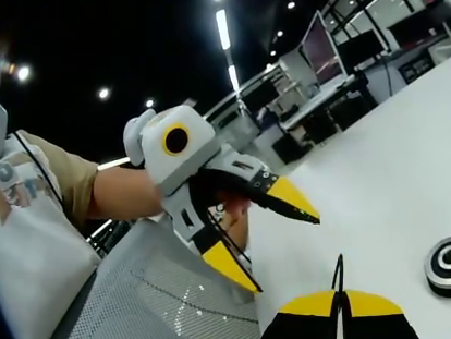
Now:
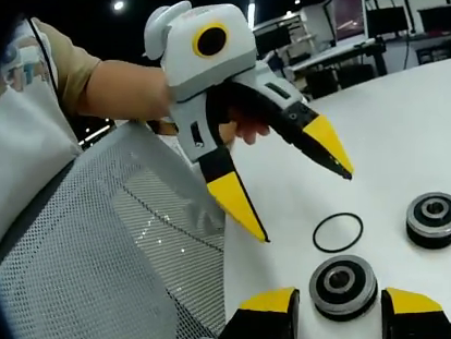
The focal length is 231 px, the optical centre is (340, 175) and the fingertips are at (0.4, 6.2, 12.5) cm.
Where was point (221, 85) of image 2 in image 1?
[198, 174]
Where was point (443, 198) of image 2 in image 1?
out of view
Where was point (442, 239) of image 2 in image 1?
out of view
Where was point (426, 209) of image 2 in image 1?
[443, 260]
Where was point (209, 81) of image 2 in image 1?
[186, 173]
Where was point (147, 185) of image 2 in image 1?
[172, 278]
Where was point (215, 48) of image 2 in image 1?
[181, 145]
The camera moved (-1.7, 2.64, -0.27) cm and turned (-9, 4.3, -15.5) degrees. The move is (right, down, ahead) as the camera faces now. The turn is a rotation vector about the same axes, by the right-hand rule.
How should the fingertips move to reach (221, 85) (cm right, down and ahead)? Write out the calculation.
Same point in image 1: (198, 174)
Lens distortion: too large to triangulate
Estimated depth ≈ 17.1 cm
Right of the camera ≈ -10.4 cm
Down from the camera ≈ -7.8 cm
From the fingertips = (right, down, depth) - fingertips = (-10.4, -7.8, 17.1) - (0.4, 6.2, 12.5) = (-10.8, -14.0, 4.6) cm
Between the fingers? no
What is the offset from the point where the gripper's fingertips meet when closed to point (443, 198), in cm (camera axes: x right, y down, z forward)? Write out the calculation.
Same point in image 1: out of view, so can't triangulate
Estimated depth ≈ 16.1 cm
Right of the camera ≈ 7.8 cm
Down from the camera ≈ 1.8 cm
From the fingertips = (right, down, depth) - fingertips = (7.8, 1.8, 16.1) - (0.4, 6.2, 12.5) = (7.4, -4.4, 3.6) cm
Between the fingers? no
